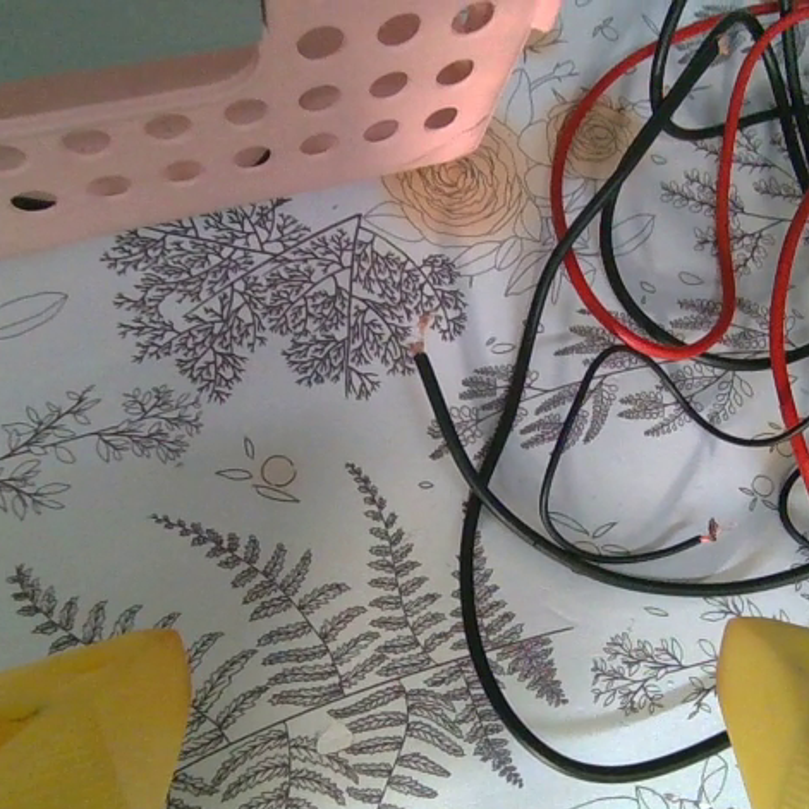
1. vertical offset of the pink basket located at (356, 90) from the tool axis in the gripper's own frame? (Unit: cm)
up 7 cm
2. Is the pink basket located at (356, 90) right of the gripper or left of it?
left
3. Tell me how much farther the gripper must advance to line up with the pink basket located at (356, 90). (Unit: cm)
8 cm
